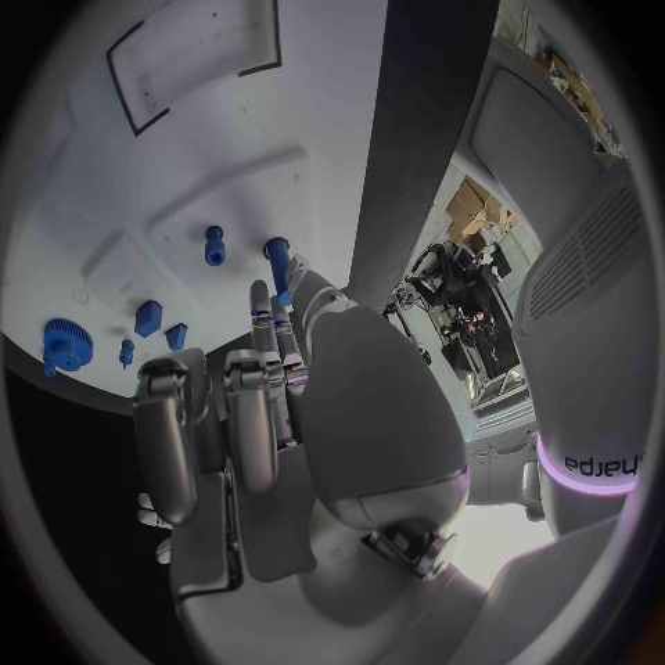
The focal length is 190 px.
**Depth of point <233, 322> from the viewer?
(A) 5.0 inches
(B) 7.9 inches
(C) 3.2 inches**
(B) 7.9 inches

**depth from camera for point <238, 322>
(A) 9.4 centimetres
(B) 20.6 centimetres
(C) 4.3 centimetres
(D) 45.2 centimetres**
(B) 20.6 centimetres

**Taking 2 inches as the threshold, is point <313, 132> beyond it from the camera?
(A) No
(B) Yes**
(B) Yes

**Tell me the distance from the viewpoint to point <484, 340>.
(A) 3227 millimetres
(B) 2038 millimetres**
(B) 2038 millimetres

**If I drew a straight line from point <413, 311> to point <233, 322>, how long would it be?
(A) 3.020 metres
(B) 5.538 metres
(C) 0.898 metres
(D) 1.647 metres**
(A) 3.020 metres

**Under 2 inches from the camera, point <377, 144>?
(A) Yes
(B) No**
(B) No

